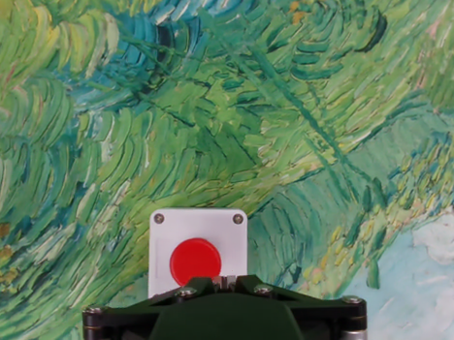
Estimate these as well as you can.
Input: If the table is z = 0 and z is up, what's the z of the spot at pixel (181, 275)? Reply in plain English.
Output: Its height is 9.5 centimeters.
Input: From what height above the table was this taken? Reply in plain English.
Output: The camera is at 39.1 centimeters.
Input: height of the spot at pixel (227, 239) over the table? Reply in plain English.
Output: Its height is 6.8 centimeters.
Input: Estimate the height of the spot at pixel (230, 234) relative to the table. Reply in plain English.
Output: Its height is 6.7 centimeters.
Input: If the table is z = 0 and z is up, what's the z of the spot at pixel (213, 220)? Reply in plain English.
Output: Its height is 6.8 centimeters.
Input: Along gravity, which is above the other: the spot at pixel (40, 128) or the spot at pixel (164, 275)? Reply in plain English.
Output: It's the spot at pixel (164, 275).
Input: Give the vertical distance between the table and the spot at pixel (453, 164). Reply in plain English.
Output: Its height is 0.0 centimeters.
